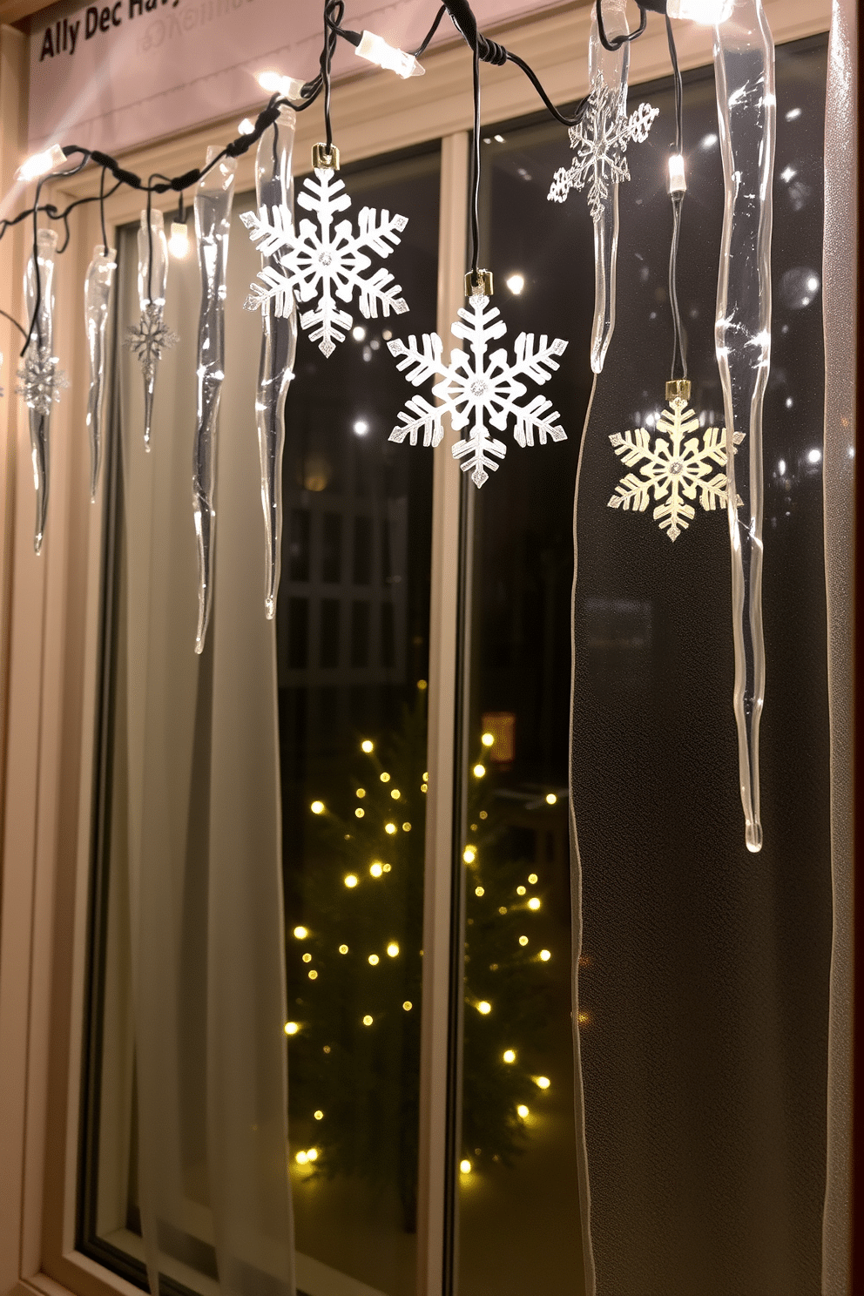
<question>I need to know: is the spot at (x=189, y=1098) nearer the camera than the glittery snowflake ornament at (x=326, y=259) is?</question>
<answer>no</answer>
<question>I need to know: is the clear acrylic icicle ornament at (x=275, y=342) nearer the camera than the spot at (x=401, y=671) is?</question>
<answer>yes</answer>
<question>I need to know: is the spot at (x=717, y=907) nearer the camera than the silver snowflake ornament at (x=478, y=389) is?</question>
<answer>no</answer>
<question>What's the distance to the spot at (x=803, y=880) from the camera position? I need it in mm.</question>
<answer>662</answer>
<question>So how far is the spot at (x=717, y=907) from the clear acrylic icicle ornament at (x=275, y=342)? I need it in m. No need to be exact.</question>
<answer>0.35</answer>
